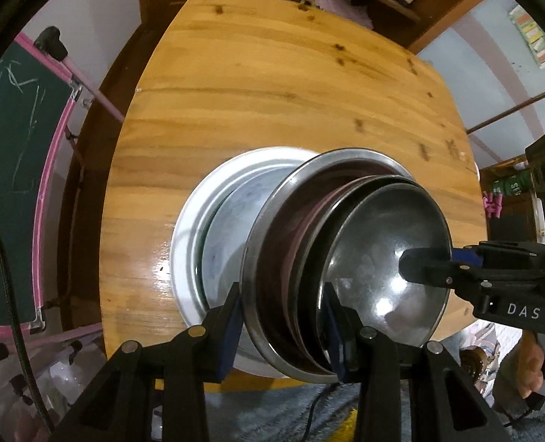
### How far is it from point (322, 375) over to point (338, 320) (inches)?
about 2.2 inches

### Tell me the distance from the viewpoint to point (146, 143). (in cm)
about 20.6 centimeters

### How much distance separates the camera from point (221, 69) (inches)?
about 9.5 inches

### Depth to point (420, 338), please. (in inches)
about 4.6 inches

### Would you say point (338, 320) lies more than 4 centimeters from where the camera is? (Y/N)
Y

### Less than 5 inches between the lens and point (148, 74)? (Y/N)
N

